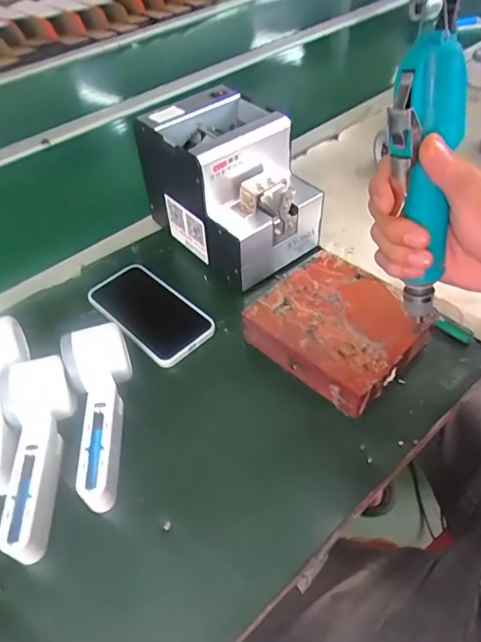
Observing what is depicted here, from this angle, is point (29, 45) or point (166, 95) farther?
point (29, 45)

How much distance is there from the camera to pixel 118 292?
537mm

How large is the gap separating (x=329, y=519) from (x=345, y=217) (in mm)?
381

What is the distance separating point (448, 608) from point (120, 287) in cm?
45.7

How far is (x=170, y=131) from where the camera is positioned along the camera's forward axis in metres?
0.513

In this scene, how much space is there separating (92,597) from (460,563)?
13.84 inches

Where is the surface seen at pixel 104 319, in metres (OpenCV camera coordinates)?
(-0.145, -0.002, 0.513)

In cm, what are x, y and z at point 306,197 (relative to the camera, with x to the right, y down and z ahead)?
(7.1, -13.2, 51.7)

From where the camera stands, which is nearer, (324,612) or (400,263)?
(400,263)

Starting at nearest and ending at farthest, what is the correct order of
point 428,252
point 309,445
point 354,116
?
point 428,252
point 309,445
point 354,116

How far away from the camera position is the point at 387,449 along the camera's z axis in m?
0.404

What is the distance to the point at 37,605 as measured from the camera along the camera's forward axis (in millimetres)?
338

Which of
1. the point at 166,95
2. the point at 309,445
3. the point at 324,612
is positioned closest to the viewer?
the point at 309,445

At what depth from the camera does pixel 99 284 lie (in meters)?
0.542

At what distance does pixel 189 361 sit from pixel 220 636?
9.16 inches

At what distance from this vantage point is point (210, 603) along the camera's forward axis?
0.341 m

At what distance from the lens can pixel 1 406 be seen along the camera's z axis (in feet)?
1.332

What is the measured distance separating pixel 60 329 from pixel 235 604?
0.315 meters

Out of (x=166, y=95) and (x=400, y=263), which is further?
(x=166, y=95)

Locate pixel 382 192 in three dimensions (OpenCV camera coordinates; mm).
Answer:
(97, -88, 329)

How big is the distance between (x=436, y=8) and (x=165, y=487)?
1184 millimetres

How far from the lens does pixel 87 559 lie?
358mm

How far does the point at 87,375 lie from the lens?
433 mm
